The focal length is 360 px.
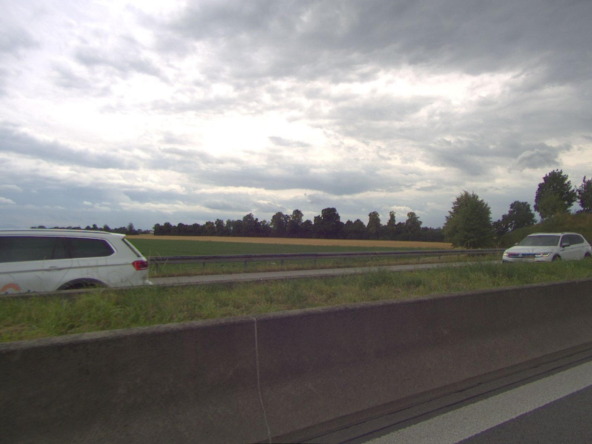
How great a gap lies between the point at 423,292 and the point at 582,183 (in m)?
66.4

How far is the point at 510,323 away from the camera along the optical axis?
14.1 ft

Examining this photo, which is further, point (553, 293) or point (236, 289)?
point (553, 293)

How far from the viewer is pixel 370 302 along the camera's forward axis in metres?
3.30

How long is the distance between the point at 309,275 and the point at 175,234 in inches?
109

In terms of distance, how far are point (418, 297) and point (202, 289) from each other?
2229 millimetres

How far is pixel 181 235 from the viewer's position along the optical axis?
6394mm

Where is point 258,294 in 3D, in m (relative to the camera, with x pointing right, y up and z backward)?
(-0.39, -0.72, -3.74)

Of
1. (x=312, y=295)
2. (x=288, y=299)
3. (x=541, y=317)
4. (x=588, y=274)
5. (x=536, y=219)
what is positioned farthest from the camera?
(x=536, y=219)

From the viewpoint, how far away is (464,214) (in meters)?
44.6

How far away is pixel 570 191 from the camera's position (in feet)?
185

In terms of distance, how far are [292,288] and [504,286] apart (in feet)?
8.45

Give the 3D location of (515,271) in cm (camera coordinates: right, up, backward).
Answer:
(349, -76, -587)

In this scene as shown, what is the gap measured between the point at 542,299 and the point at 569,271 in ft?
6.74

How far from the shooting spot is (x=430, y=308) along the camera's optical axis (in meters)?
3.68

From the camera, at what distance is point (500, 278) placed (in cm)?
539

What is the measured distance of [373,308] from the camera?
3.24 m

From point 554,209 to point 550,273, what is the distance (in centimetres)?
5878

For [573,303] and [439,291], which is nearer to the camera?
[439,291]

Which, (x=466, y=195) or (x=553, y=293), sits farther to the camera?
(x=466, y=195)

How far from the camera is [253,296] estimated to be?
3572mm

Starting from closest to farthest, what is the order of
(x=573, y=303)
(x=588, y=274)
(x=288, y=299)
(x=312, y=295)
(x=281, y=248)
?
(x=288, y=299) → (x=312, y=295) → (x=573, y=303) → (x=588, y=274) → (x=281, y=248)

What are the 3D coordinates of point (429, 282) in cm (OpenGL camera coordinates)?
(172, -75, -476)
